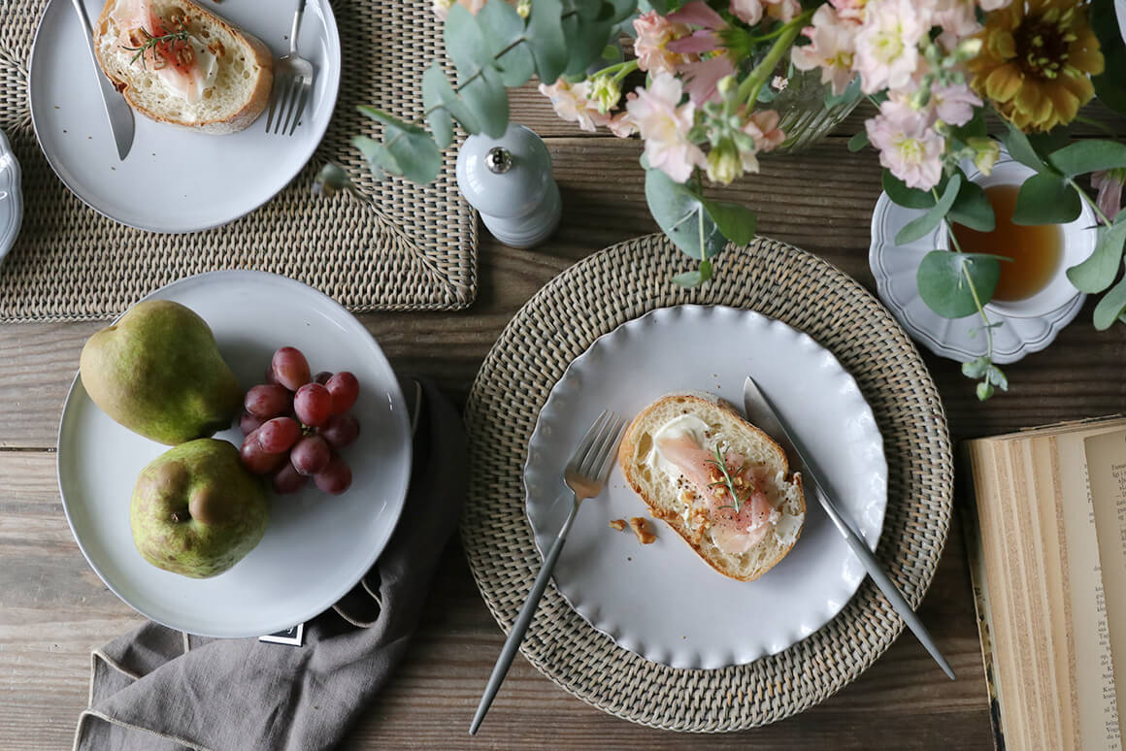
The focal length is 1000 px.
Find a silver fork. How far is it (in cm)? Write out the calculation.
Location: (582, 489)
Endpoints: (472, 734), (613, 414)
Apparent size = √((613 - 472)² + (734 - 414)²) = 350 px
Physical size ≈ 22.3 cm
Distance from the camera = focal length · physical size / apparent size = 1000 · 22.3 / 350 = 63.7 cm
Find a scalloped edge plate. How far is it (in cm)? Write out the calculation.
Location: (667, 569)
Endpoints: (683, 667), (727, 309)
Apparent size = √((727 - 683)² + (667 - 309)²) = 361 px
Physical size ≈ 22.9 cm
Distance from the camera = focal length · physical size / apparent size = 1000 · 22.9 / 361 = 63.4 cm
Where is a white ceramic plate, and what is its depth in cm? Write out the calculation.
Location: (298, 521)
Endpoints: (153, 619), (349, 315)
Apparent size = √((349 - 153)² + (619 - 315)²) = 362 px
Physical size ≈ 22.6 cm
Distance from the camera = focal length · physical size / apparent size = 1000 · 22.6 / 362 = 62.4 cm
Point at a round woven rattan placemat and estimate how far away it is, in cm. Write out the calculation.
Location: (620, 303)
Endpoints: (586, 702), (816, 259)
Apparent size = √((816 - 586)² + (702 - 259)²) = 499 px
Physical size ≈ 31.5 cm
Distance from the camera = focal length · physical size / apparent size = 1000 · 31.5 / 499 = 63.1 cm
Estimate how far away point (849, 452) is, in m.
0.633
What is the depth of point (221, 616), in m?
0.622
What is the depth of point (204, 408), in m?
0.586
